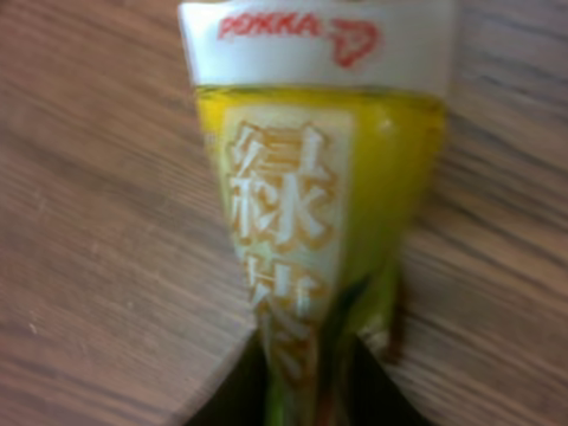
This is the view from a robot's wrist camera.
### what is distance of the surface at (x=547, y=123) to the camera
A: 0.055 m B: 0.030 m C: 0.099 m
C

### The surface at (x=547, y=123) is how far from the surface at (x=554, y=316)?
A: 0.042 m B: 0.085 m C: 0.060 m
C

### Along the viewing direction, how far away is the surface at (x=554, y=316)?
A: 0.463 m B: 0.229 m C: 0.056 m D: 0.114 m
D

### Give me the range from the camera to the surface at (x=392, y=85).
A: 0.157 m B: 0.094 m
B

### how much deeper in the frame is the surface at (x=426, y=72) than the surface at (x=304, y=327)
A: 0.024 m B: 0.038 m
A

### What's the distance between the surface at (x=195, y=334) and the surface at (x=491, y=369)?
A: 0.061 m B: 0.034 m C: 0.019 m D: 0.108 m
D

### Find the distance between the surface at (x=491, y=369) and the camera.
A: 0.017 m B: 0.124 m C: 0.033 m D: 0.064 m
B

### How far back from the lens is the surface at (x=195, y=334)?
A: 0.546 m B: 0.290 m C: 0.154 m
C

